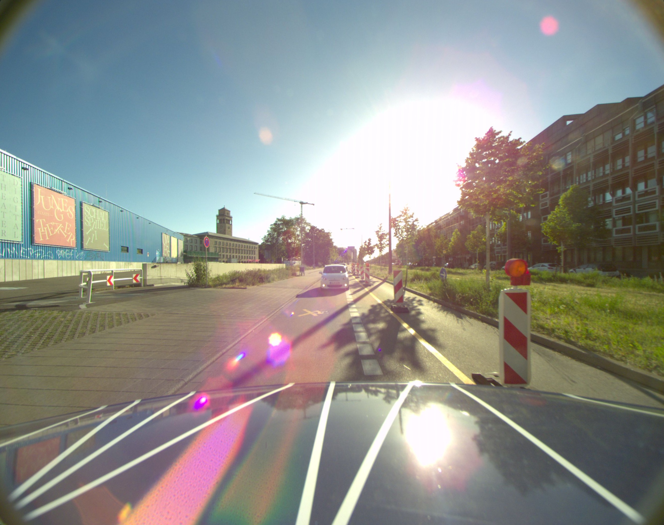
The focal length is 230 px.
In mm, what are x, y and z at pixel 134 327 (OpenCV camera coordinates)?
(-4904, 1551, 5754)

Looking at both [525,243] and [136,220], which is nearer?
[136,220]

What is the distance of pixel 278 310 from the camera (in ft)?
27.1

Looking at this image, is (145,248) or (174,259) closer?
(145,248)

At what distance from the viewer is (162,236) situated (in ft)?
137

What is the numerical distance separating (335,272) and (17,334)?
1239cm

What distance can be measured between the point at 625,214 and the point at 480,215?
3822 centimetres

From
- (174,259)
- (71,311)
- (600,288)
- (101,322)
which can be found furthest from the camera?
(174,259)

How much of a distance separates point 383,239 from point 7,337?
27.9 meters

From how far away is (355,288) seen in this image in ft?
49.0

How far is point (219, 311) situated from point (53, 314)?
4.42 meters

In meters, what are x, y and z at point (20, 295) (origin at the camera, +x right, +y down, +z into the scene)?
(-14.47, 1.40, 10.79)

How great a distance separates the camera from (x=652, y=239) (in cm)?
2645

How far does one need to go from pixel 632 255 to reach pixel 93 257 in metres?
61.5

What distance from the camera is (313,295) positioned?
1233 cm

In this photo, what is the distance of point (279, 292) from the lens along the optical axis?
12.7m

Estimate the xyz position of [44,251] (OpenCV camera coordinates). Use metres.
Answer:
(-21.46, -1.01, 17.31)

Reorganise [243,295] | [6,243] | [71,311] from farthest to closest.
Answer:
[6,243] > [243,295] > [71,311]

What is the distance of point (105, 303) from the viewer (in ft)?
28.6

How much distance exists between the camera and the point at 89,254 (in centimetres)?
2234

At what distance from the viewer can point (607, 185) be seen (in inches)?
1213

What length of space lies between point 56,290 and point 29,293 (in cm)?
149

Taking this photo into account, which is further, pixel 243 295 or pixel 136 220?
pixel 136 220
